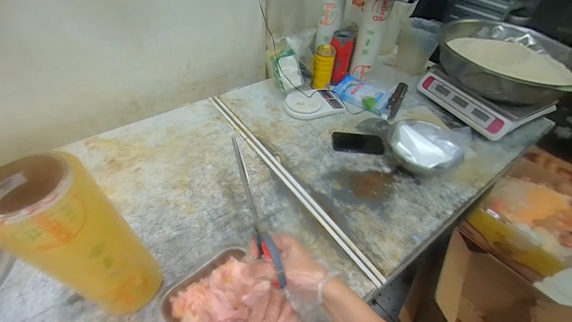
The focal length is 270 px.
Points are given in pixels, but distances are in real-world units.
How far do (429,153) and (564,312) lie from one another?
2.741 ft

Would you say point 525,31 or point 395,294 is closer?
point 525,31

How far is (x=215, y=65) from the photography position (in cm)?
101.1

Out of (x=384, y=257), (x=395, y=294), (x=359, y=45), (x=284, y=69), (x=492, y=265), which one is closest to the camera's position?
(x=384, y=257)

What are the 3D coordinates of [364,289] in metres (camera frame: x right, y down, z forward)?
(0.156, 0.256, 0.535)

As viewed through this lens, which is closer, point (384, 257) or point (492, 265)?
point (384, 257)

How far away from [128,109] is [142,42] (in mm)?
227

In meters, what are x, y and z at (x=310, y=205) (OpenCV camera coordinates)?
(0.061, 0.109, 0.656)

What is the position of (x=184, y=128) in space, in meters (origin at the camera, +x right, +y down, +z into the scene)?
(-0.314, -0.100, 0.826)

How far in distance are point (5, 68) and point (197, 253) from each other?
2.181 feet

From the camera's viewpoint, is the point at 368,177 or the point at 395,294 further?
the point at 395,294

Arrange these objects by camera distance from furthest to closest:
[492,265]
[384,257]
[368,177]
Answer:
[492,265] > [368,177] > [384,257]

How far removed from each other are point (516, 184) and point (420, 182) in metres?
0.555

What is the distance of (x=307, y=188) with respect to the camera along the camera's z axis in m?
0.692

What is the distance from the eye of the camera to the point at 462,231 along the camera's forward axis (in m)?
1.034

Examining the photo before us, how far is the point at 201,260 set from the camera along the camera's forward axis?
550mm

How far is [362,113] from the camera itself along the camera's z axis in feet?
3.069

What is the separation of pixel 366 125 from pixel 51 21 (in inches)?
35.68

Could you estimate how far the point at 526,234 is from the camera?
0.882 metres

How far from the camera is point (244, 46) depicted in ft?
3.417

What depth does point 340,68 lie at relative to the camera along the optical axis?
1009 mm

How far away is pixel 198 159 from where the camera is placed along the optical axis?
0.741 m

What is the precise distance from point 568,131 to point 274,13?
2.448m
